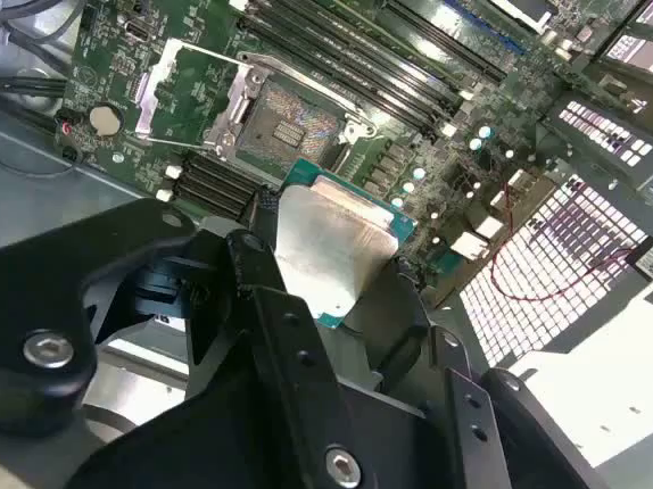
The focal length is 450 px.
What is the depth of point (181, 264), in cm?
10.1
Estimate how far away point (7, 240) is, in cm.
24.0
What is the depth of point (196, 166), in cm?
32.0
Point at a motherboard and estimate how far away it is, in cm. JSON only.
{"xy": [416, 99], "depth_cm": 29.0}
